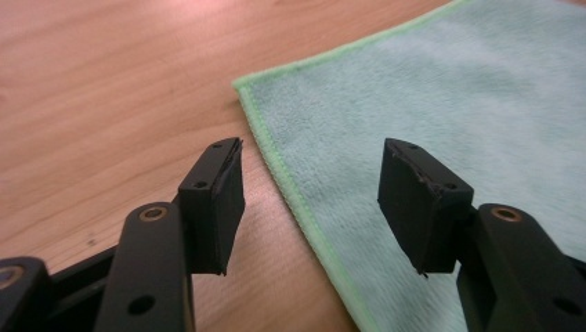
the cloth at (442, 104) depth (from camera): 0.17 m
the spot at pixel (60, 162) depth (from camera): 0.14 m
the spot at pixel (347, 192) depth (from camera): 0.14 m
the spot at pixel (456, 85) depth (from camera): 0.17 m
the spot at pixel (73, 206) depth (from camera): 0.13 m
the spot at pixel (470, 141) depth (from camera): 0.16 m
